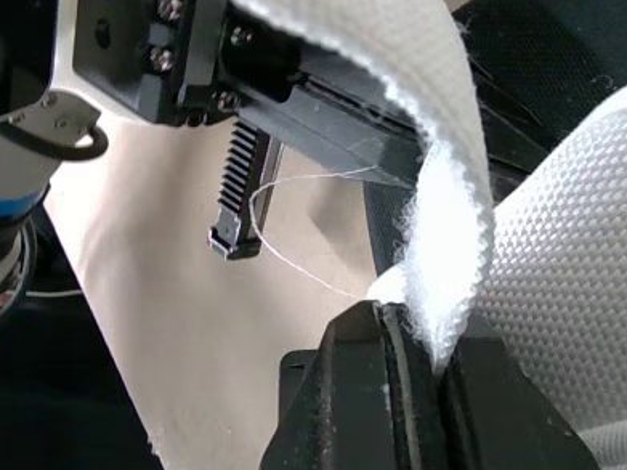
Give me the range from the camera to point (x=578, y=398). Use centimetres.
about 8.0 centimetres
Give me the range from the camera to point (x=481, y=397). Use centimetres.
about 6.5 centimetres
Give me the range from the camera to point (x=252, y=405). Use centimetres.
about 25.1 centimetres
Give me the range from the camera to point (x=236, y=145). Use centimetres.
about 20.0 centimetres
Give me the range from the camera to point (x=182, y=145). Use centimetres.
about 30.1 centimetres
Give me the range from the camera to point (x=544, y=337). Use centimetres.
about 8.5 centimetres
